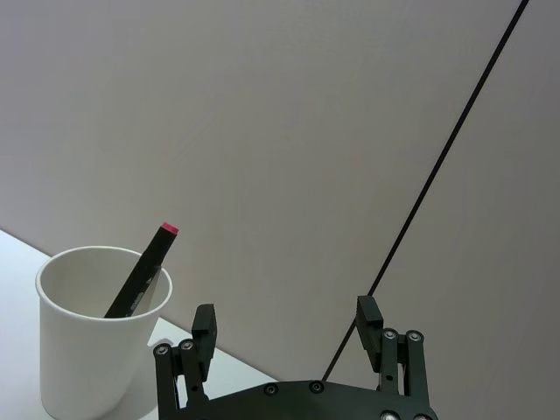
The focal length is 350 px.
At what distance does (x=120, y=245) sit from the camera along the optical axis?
387 mm

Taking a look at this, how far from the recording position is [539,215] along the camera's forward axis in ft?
0.806

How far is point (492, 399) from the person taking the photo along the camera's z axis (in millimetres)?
294

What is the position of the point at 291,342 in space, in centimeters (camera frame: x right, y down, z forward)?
(1.5, 13.3, 34.7)

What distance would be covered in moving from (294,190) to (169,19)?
0.186m

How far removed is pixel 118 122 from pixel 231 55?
14.0 cm

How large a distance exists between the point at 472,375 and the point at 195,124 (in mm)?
331

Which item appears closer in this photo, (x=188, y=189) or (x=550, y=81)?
(x=550, y=81)

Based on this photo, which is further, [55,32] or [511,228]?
[55,32]

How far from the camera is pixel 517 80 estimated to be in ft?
0.749

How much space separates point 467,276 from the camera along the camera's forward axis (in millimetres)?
274

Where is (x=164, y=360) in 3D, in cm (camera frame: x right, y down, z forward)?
(-4.4, 5.9, 13.4)

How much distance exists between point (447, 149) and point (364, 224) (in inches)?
3.39

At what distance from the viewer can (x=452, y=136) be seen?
252 mm

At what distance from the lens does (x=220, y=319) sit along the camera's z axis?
367 millimetres

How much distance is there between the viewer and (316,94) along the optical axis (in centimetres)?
27.6

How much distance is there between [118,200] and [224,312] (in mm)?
167

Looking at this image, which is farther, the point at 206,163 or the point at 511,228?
the point at 206,163

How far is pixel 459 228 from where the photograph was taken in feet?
0.874

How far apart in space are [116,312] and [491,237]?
291mm

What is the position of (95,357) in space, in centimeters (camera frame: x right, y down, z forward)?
(-12.1, 9.9, 22.9)
